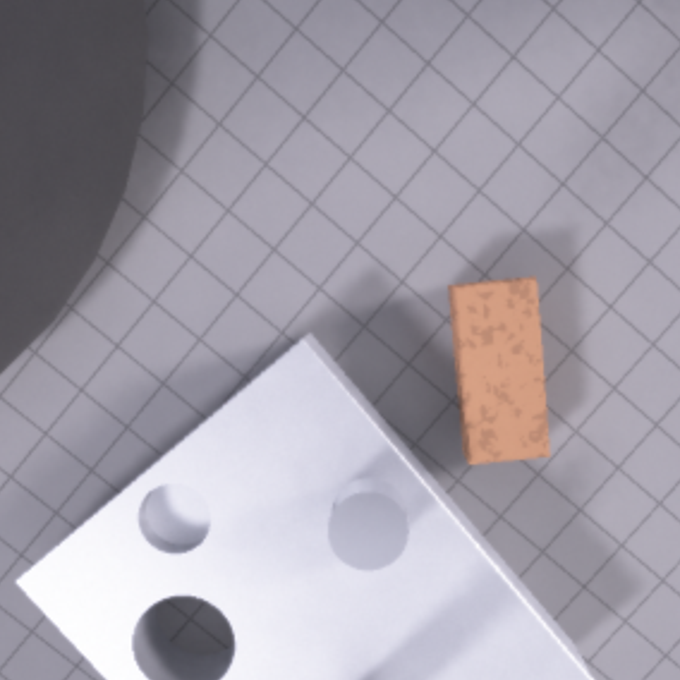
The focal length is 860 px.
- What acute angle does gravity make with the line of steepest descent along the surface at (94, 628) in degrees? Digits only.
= 90
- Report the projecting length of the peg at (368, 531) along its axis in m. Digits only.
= 0.017
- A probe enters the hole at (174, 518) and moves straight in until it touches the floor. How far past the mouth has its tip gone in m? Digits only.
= 0.009
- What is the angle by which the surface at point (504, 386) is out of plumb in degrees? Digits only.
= 90
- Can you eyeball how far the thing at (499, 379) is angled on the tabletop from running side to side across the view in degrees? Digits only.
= 84
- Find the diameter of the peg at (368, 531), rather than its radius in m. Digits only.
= 0.023
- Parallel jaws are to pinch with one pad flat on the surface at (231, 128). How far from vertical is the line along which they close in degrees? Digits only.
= 0
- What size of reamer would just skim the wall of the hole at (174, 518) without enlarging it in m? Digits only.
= 0.022
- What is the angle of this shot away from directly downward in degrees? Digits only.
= 5
